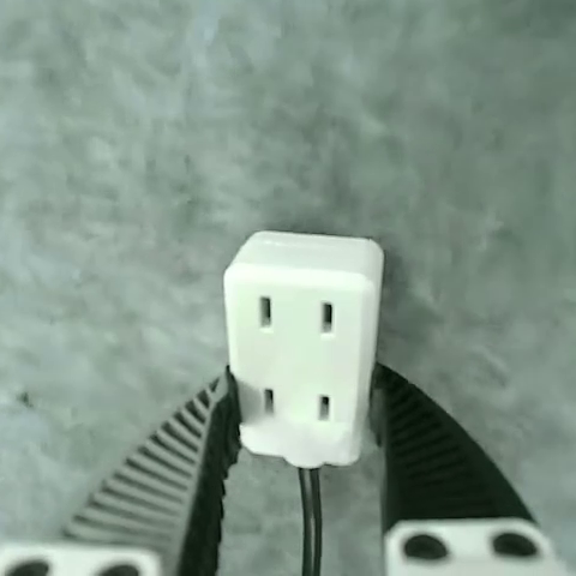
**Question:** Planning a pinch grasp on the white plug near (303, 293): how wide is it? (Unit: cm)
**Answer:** About 2.9 centimeters

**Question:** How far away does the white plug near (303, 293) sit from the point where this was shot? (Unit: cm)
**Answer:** About 10.0 centimeters

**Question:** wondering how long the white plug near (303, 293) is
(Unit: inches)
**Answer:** About 2.0 inches

